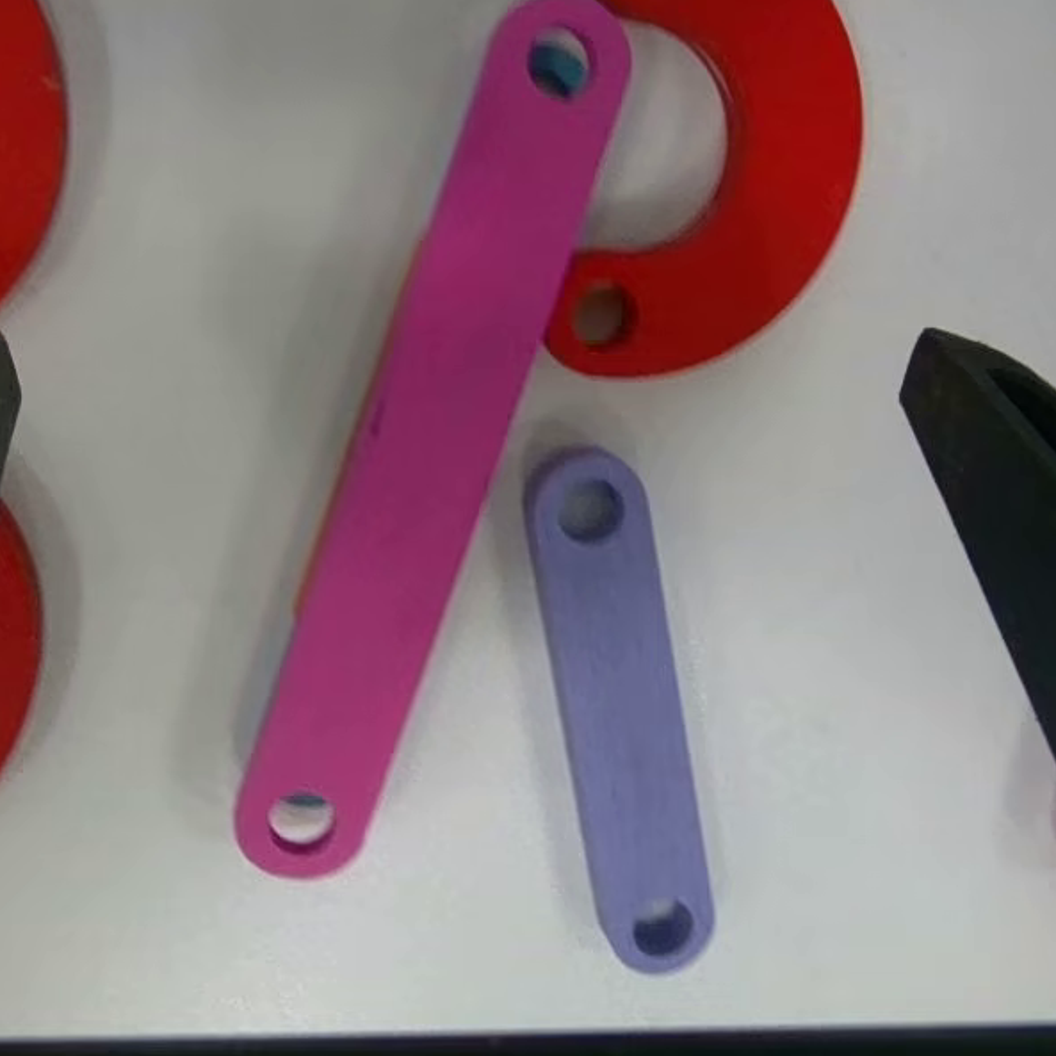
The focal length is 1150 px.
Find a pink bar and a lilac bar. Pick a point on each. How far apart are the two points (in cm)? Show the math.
Pink bar: at (442, 428), depth ≈ 16.2 cm
Lilac bar: at (622, 711), depth ≈ 17.6 cm
Gap in the image plane ≈ 5.2 cm
Depth gap = 17.6 − 16.2 = 1.4 cm
Straight-line distance = √(gap in the image plane² + depth gap²) = √(5.2² + 1.4²) = 5.4 cm
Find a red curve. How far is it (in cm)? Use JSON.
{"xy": [770, 139], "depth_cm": 16.4}
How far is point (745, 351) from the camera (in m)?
0.176
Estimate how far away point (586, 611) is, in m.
0.172
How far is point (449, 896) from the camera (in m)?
0.184
